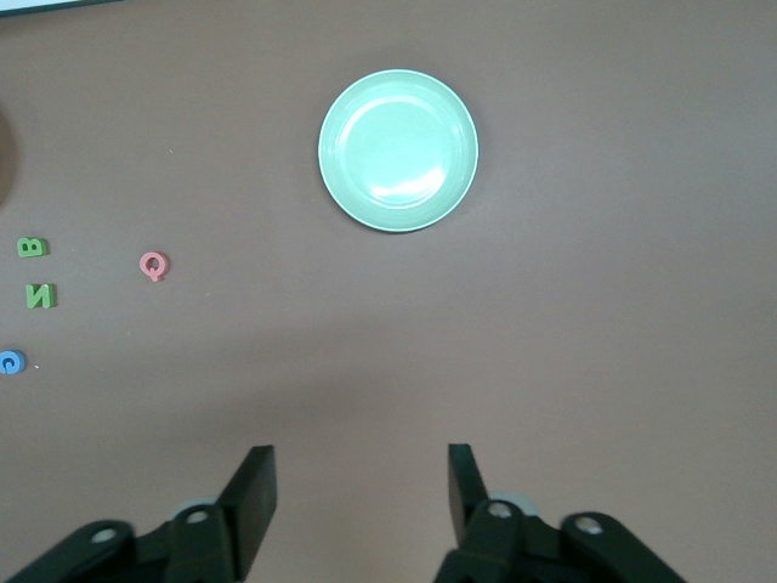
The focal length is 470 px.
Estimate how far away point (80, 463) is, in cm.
63.7
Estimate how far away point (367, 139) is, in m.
0.599
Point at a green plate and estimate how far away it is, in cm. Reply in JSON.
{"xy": [397, 142], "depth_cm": 59.9}
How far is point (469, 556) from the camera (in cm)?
9.1
